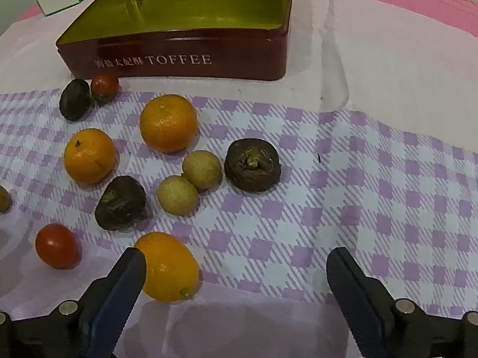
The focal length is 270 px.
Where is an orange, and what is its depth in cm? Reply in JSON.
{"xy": [167, 121], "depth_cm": 17.5}
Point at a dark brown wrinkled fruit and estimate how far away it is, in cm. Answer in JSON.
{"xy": [251, 165], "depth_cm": 16.2}
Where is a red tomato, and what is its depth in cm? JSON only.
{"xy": [56, 245], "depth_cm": 14.8}
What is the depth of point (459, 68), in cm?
22.1
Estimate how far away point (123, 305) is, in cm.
8.4
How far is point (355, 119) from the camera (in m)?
0.187
